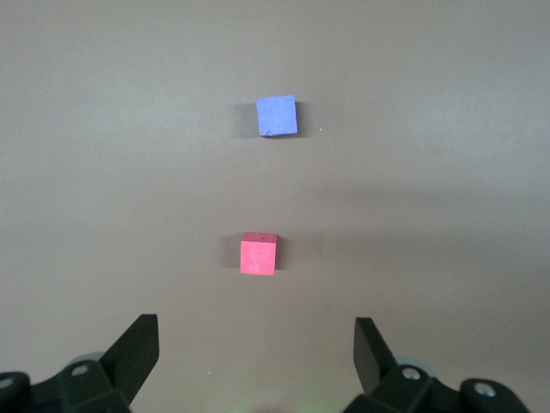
If the image were displayed upside down on a monitor, which of the purple-blue block at (276,109) or the pinkish-red block at (259,245) would a viewer see further up the screen?
Answer: the pinkish-red block
With a dark bar growing down from the image's top, would the purple-blue block at (276,109) stay uncovered longer than the pinkish-red block at (259,245)?
Answer: no
